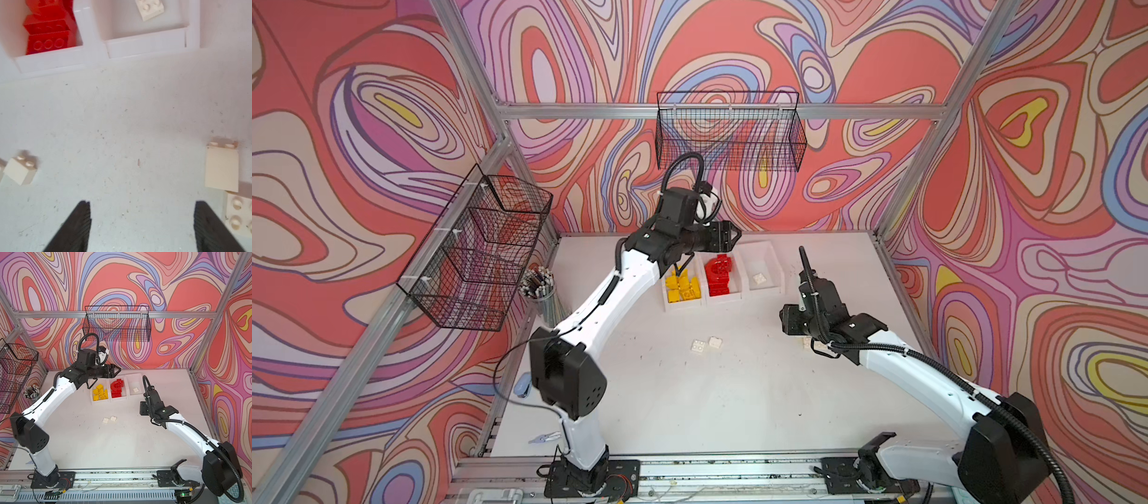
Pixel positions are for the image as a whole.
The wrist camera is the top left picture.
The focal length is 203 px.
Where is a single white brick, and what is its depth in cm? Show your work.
Pixel: (149, 4)
Edge pixels: (138, 10), (160, 0)
Size in pixels = √((160 - 138)² + (10 - 0)²) = 24 px
Real size ≈ 3.2 cm
Depth = focal length · real size / size in pixels = 203 · 3.2 / 24 = 27.1 cm
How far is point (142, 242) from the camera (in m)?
0.219
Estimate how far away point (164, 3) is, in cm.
28.6
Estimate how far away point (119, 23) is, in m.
0.289
